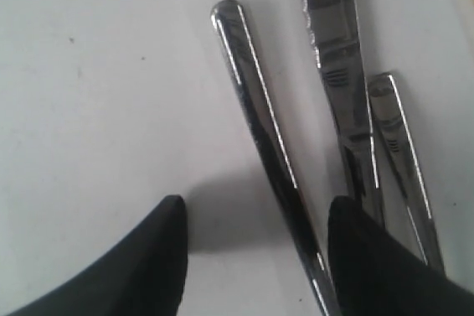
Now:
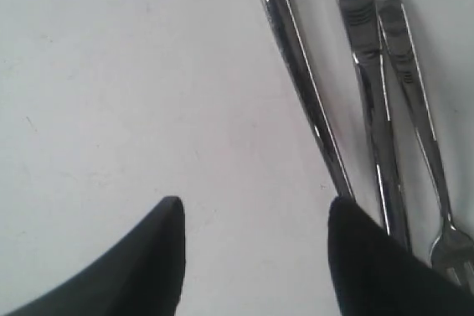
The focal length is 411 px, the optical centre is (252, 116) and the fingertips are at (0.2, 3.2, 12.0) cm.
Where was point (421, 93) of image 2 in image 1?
[413, 167]
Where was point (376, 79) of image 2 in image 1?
[366, 164]
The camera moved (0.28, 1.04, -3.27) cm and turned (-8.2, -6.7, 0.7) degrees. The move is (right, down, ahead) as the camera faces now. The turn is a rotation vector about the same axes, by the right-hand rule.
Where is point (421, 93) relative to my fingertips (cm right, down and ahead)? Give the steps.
Same point in image 1: (413, 167)
Lens distortion: small
With the camera's turn undone = (413, 167) rotated by (8.2, 6.7, -0.7) degrees = (470, 107)
Disparity in x = 470 - 421 = 49 px
Pixels from centre = 470 - 252 = 218 px
Depth = (focal length × move right - pixels from centre × move ahead) / disparity = (411 × 0.28 - 218 × (-3.27)) / 49 = (115.08 - (-712.86)) / 49 = 827.94 / 49 = 16.9 cm
Right of the camera = (x - centre x) × depth / focal length = (421 - 252) × 16.9 / 411 = 6.9 cm
Down from the camera = (y - centre y) × depth / focal length = (93 - 116) × 16.9 / 411 = -0.9 cm
Offset = (right, down, depth) - fingertips = (6.9, -0.9, 16.9) - (0.2, 3.2, 12.0) = (6.7, -4.1, 4.9) cm
Would the fingertips close on that exact spot? no
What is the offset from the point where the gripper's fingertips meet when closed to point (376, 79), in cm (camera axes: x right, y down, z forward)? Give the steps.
Same point in image 1: (366, 164)
Lens distortion: small
With the camera's turn undone = (366, 164) rotated by (8.2, 6.7, -0.7) degrees = (419, 104)
Disparity in x = 419 - 376 = 43 px
Pixels from centre = 419 - 252 = 167 px
Depth = (focal length × move right - pixels from centre × move ahead) / disparity = (411 × 0.28 - 167 × (-3.27)) / 43 = (115.08 - (-546.09)) / 43 = 661.17 / 43 = 15.4 cm
Right of the camera = (x - centre x) × depth / focal length = (376 - 252) × 15.4 / 411 = 4.6 cm
Down from the camera = (y - centre y) × depth / focal length = (79 - 116) × 15.4 / 411 = -1.4 cm
Offset = (right, down, depth) - fingertips = (4.6, -1.4, 15.4) - (0.2, 3.2, 12.0) = (4.4, -4.6, 3.4) cm
Would the fingertips close on that exact spot? no
